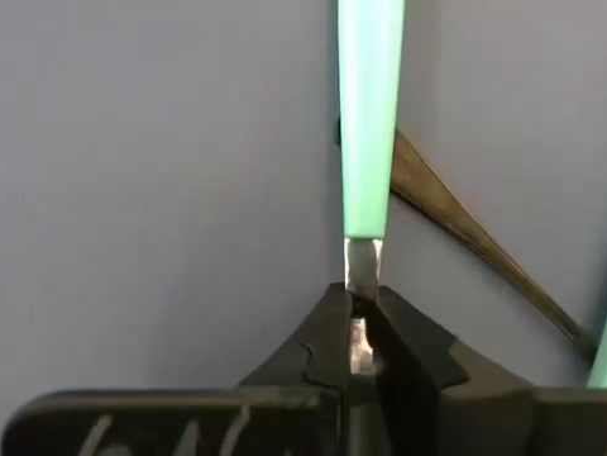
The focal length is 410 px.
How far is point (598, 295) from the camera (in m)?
0.12
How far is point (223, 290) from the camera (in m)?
0.09
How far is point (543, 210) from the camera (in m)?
0.11
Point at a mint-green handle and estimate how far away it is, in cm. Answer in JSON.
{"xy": [366, 65], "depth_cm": 9.0}
